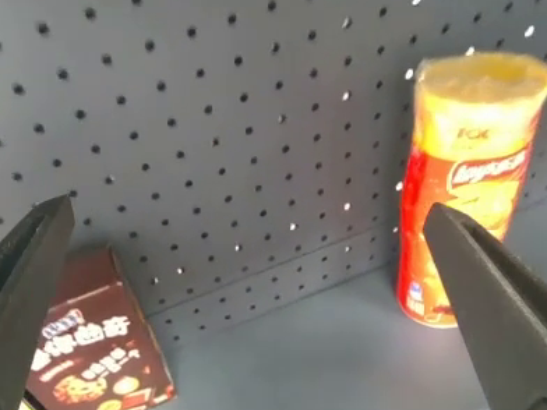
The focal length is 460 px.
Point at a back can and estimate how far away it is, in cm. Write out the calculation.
Location: (463, 194)
Edge pixels: (407, 170), (515, 201)
Size in pixels = √((515 − 407)² + (201 − 170)²) = 112 px
True size ≈ 7.9 cm
Depth = focal length × true size ÷ size in pixels = 460 × 7.9 ÷ 112 = 32.4 cm
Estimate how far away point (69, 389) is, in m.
0.332
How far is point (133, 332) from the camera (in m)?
0.316
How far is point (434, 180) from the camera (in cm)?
29.5
